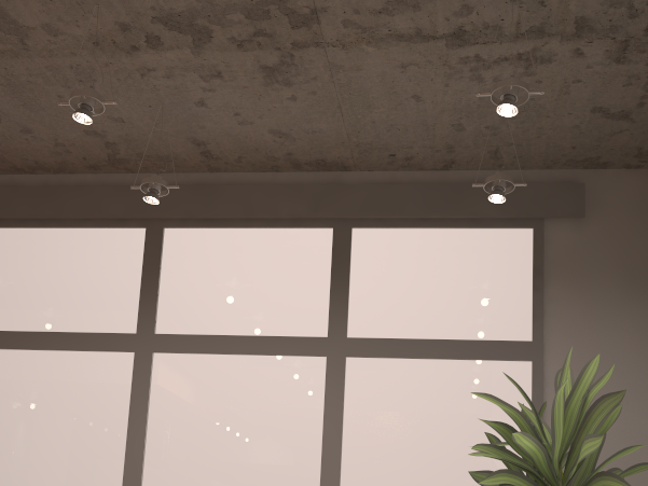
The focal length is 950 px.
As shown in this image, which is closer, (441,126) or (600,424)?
(600,424)

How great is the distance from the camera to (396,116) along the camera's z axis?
4.50 m

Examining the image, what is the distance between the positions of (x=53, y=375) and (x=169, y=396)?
656 millimetres

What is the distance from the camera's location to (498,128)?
180 inches

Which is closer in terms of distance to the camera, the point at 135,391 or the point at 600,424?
the point at 600,424

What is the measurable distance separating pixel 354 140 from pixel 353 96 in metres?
0.46

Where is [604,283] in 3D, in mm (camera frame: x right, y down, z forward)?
(1387, 206, 4755)

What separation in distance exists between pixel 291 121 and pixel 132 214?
3.71 ft

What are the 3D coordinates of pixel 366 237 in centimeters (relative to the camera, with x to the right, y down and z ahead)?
(22, -2, 499)

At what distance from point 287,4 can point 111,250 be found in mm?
2022

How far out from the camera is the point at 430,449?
15.1 ft

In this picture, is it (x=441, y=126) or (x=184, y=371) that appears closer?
(x=441, y=126)

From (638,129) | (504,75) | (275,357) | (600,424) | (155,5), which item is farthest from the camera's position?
(275,357)

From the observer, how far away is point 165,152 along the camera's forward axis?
5.01m

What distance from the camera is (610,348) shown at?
4.65 meters

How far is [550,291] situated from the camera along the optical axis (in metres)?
4.78

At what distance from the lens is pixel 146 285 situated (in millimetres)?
5063

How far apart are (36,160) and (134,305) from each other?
96 cm

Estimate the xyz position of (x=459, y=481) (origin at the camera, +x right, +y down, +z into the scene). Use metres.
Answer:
(0.66, 1.15, 4.52)

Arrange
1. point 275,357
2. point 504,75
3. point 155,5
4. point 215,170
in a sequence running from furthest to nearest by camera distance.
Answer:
1. point 215,170
2. point 275,357
3. point 504,75
4. point 155,5

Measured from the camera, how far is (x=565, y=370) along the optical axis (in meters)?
3.04

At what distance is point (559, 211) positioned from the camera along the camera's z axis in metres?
4.85

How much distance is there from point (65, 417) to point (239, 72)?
2042 mm
